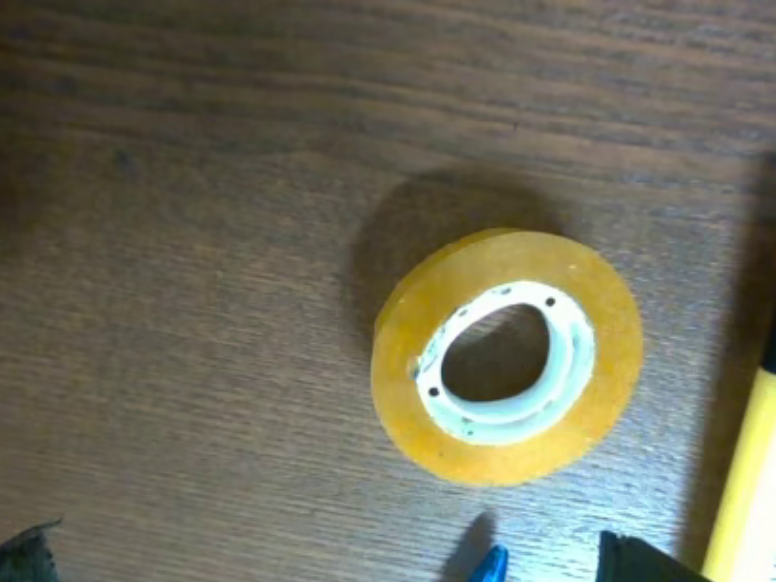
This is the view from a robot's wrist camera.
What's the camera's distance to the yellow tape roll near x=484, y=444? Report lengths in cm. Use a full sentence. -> The yellow tape roll near x=484, y=444 appears at a camera distance of 13.4 centimetres.
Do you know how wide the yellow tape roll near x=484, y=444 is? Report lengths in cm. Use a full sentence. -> The yellow tape roll near x=484, y=444 measures 5.7 centimetres across.
